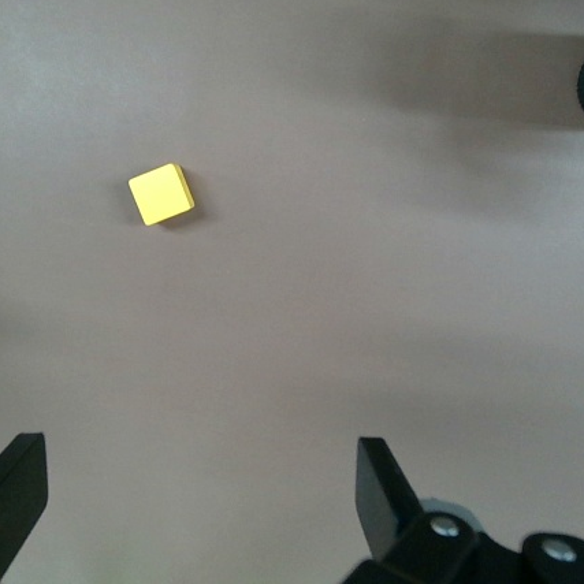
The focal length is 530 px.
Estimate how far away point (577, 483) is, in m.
0.614
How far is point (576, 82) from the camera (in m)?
0.551
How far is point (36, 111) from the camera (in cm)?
56.8
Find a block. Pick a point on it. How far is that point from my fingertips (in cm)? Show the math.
Where the fingertips would meet: at (206, 450), depth ≈ 16.4 cm
Block: at (163, 192), depth ≈ 52.8 cm
Ahead = object depth - fingertip depth = 52.8 - 16.4 = 36.4 cm
Right of the fingertips ≈ -6.7 cm
Down from the fingertips ≈ -12.5 cm
Distance = √(ahead² + right² + down²) = √(36.4² + (-6.7)² + (-12.5)²) = 39.1 cm
